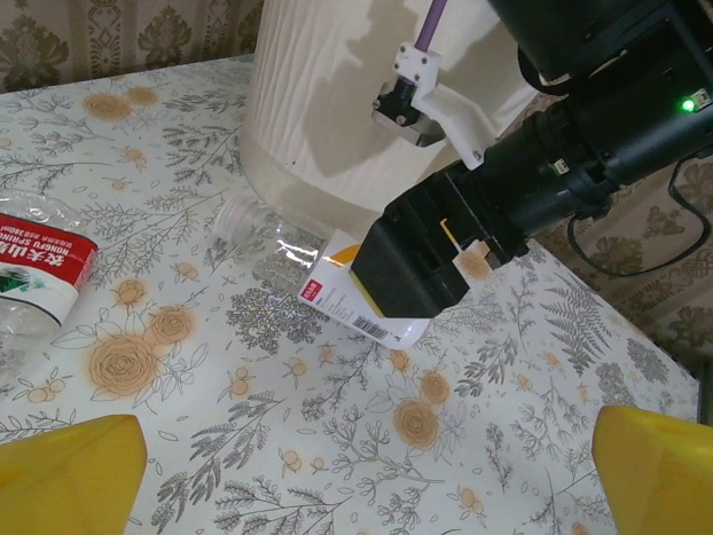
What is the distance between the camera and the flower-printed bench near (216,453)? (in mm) 284 millimetres
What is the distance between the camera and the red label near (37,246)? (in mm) 283 millimetres
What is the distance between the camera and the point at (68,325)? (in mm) 294 millimetres
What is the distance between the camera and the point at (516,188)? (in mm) 233 millimetres
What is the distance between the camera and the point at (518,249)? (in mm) 245 millimetres
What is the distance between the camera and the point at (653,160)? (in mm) 202 millimetres
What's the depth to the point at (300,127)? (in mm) 344 millimetres
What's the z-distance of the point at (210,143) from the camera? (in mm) 452 millimetres
